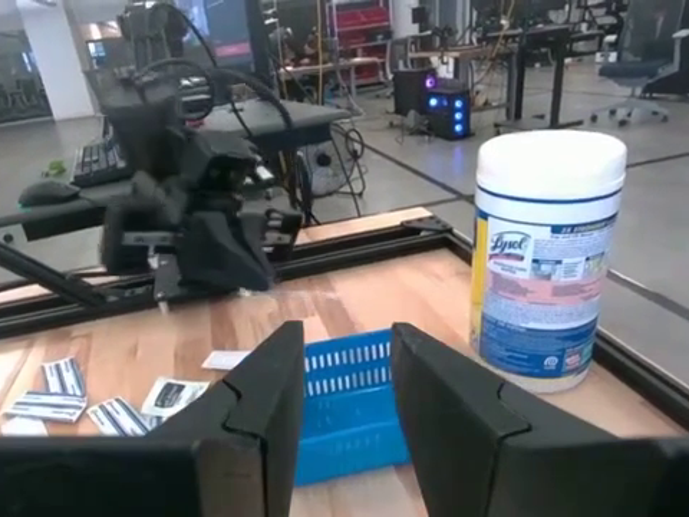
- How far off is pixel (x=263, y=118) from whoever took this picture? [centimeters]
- It's 112.8 centimeters away.
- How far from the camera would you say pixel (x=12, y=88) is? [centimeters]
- Roughly 406.1 centimeters from the viewpoint.
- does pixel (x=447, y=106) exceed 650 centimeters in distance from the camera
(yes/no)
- No.
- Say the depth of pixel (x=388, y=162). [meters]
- It's 4.421 meters away.
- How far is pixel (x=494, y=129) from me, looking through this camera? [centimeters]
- 492.2 centimeters, roughly.
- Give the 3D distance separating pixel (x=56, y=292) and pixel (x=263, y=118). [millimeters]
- About 703 millimeters apart.
